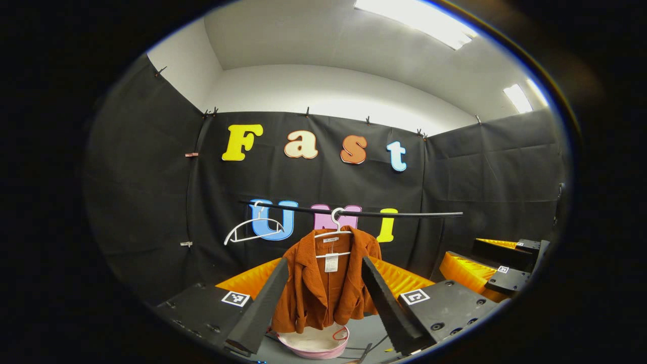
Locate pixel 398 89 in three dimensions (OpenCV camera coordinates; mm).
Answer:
(968, -1397, 1572)

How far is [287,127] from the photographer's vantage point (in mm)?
1110

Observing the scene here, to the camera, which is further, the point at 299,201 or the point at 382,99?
the point at 382,99

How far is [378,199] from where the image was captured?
3.647ft

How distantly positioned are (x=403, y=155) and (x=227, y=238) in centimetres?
130.2

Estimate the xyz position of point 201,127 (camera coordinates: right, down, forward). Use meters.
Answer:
(-1.028, -0.551, 1.004)

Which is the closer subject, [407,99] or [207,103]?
[207,103]

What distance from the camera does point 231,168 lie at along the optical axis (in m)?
1.011

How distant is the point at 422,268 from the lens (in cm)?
99.8

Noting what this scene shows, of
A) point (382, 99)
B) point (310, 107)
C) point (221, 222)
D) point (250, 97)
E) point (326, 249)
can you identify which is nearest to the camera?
point (326, 249)

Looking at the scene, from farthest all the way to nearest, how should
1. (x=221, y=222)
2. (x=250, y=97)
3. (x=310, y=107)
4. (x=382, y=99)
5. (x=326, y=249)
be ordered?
(x=382, y=99) > (x=250, y=97) > (x=310, y=107) > (x=221, y=222) > (x=326, y=249)

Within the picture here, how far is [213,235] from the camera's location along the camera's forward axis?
0.930m

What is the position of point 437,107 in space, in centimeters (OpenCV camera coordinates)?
(145.6, -111.4, 145.4)

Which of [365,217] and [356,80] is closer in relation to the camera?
[365,217]

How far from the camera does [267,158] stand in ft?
3.479

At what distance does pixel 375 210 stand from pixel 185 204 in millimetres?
1425

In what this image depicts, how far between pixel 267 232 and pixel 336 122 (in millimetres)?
1040

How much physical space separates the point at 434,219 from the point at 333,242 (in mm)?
1006

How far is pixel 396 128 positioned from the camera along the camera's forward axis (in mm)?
1204

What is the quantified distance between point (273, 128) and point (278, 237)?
0.878m

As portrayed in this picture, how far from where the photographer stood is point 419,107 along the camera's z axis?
153.2cm

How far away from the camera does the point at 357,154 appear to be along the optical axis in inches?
44.74

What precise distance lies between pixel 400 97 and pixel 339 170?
4.804ft
